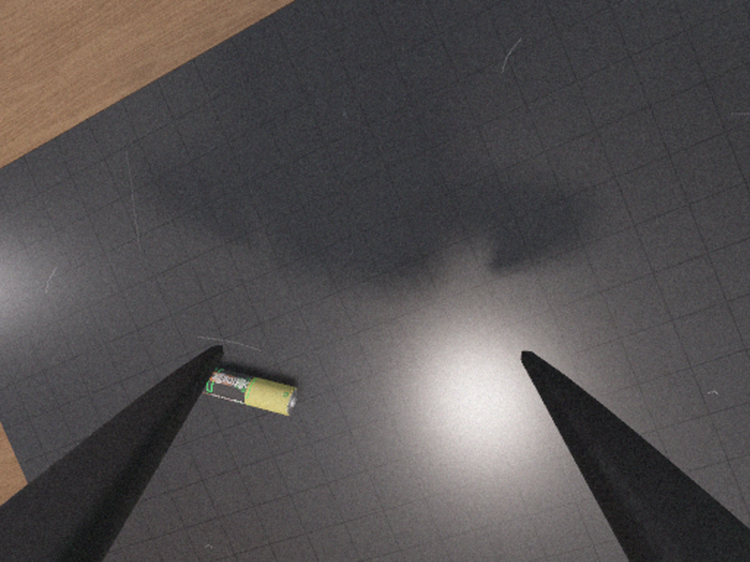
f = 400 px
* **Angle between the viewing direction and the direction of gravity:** 11°
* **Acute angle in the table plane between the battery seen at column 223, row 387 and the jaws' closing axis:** 10°
